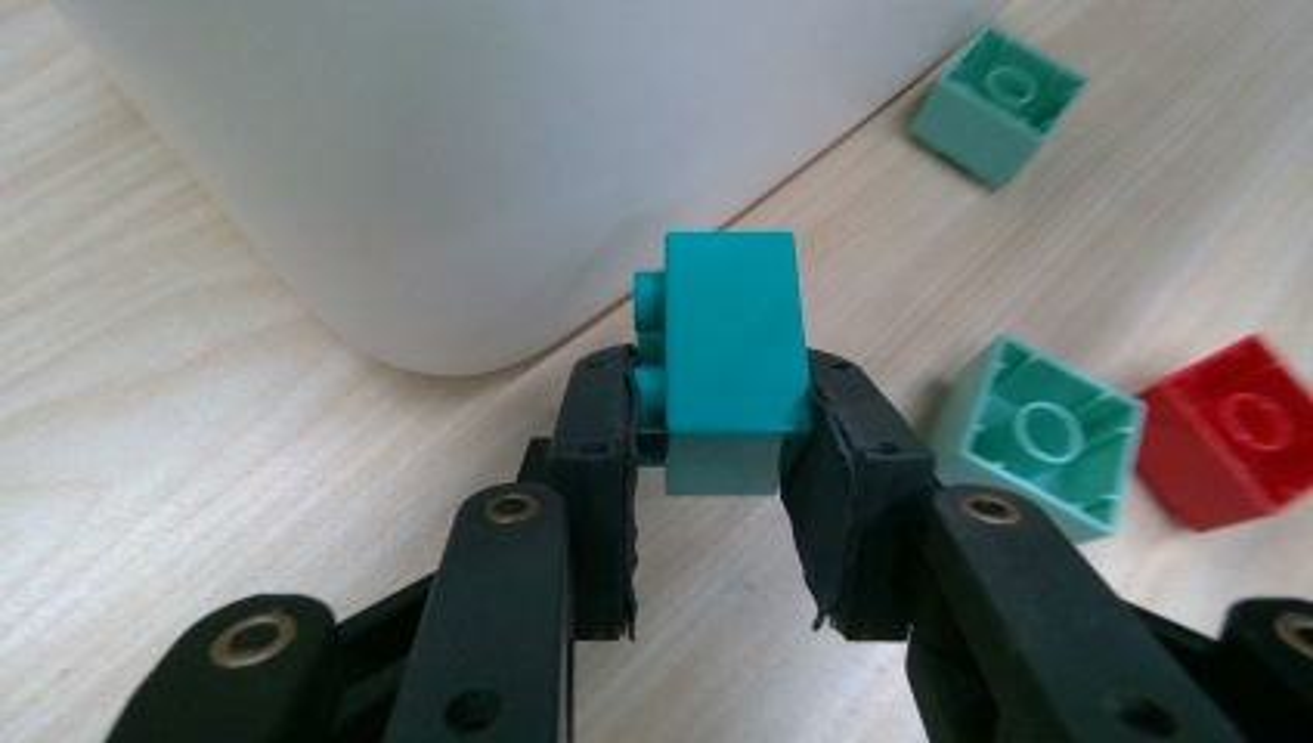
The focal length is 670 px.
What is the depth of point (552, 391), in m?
0.149
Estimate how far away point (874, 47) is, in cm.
14.8
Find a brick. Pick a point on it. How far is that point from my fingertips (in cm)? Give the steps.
Where the fingertips would meet: at (713, 416), depth ≈ 11.4 cm
Brick: at (729, 351), depth ≈ 8.2 cm
Forward = object depth - fingertip depth = 8.2 - 11.4 = -3.2 cm
Right of the fingertips ≈ -0.1 cm
Down from the fingertips ≈ -1.0 cm
Total distance = √(forward² + right² + down²) = √((-3.2)² + (-0.1)² + (-1.0)²) = 3.4 cm
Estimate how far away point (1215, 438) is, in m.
0.136
